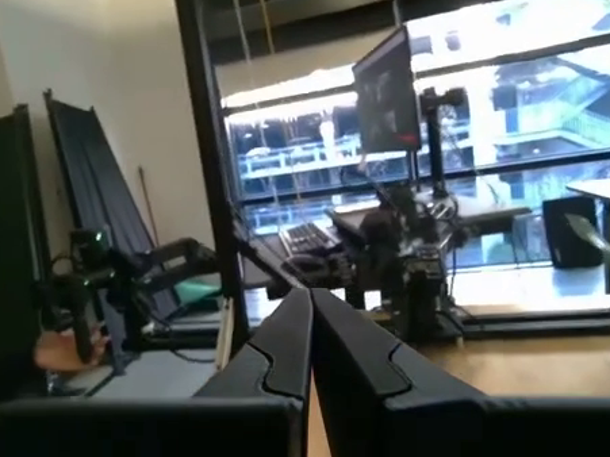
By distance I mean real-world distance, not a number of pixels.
Between the spot at [230, 106] and the spot at [394, 344], the distance is 12.9 ft.
Straight-line distance, the spot at [578, 30] to the spot at [261, 64]: 8.0 ft.
The extra depth of the spot at [449, 95] over the spot at [394, 344] is 4.4 ft.
